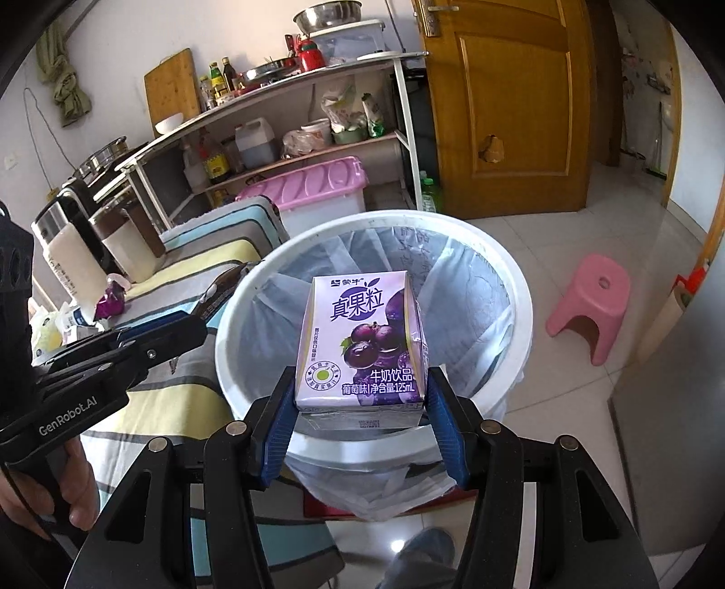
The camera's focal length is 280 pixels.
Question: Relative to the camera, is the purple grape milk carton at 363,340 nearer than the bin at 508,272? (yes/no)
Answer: Yes

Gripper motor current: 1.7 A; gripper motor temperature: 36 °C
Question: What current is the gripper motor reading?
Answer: 1.7 A

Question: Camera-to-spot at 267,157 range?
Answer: I'd say 1048 mm.

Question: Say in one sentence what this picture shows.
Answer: A gripper holds a small purple and white grape milk drink carton above a white bin lined with a plastic bag.

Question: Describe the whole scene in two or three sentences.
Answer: A black gripper with blue pads holds a purple and white drink carton over a lined white bin in a home. To the left are a striped cloth and a shelf crowded with bottles, bowls and other kitchen things. On the right, a pink stool stands on a tiled floor near an open wooden door.

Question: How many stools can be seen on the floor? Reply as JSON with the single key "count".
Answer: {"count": 1}

